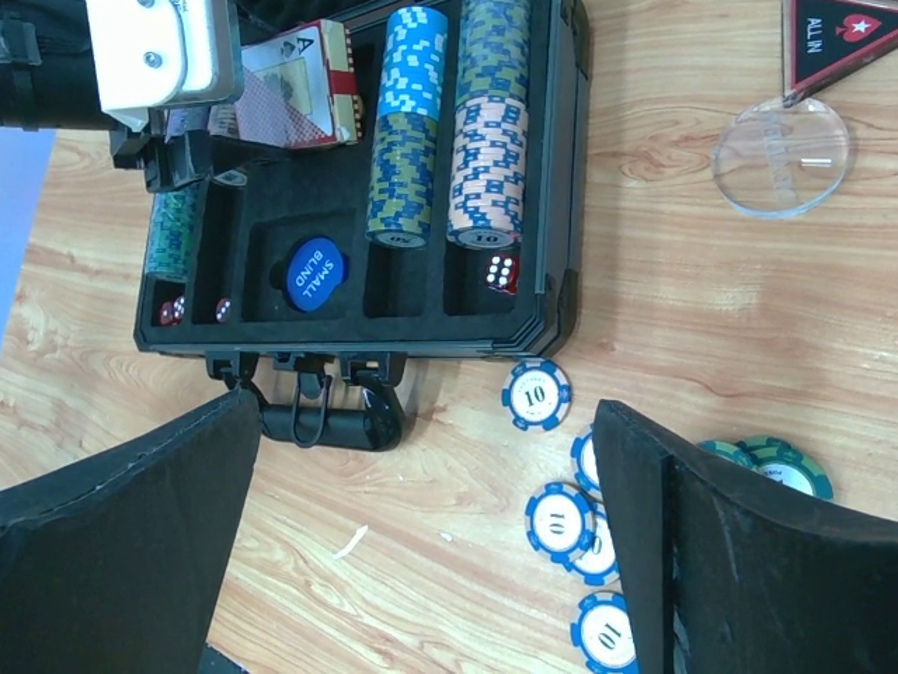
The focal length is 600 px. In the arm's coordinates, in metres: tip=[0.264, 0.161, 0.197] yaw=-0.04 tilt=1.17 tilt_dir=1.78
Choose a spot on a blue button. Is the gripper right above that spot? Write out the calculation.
Blue button: pixel (315, 280)
Where the gripper would land: (624, 439)
Gap right in the image ≈ -0.178 m
Gap up in the image ≈ 0.104 m
Image right, in the arm's axes = (cos(yaw), sin(yaw)) = (cos(-0.04), sin(-0.04)) = (0.999, -0.040)
Image up, in the arm's axes = (-sin(yaw), cos(yaw)) = (0.040, 0.999)
Move = gap right × image right + gap up × image up = -0.178 × (0.999, -0.040) + 0.104 × (0.040, 0.999) = (-0.174, 0.111) m
Goal = tip + move = (0.264, 0.161) + (-0.174, 0.111) = (0.090, 0.272) m
Distance to move = √((-0.174)² + 0.111²) = 0.206 m
Lined up (within 0.02 m)? 0.206 ≥ 0.02, so no
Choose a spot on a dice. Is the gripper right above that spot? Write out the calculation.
Dice: pixel (504, 263)
Where the gripper would land: (624, 439)
Gap right in the image ≈ -0.039 m
Gap up in the image ≈ 0.085 m
Image right, in the arm's axes = (cos(yaw), sin(yaw)) = (cos(-0.04), sin(-0.04)) = (0.999, -0.040)
Image up, in the arm's axes = (-sin(yaw), cos(yaw)) = (0.040, 0.999)
Move = gap right × image right + gap up × image up = -0.039 × (0.999, -0.040) + 0.085 × (0.040, 0.999) = (-0.036, 0.086) m
Goal = tip + move = (0.264, 0.161) + (-0.036, 0.086) = (0.228, 0.247) m
Distance to move = √((-0.036)² + 0.086²) = 0.093 m
Lined up (within 0.02 m)? 0.093 ≥ 0.02, so no
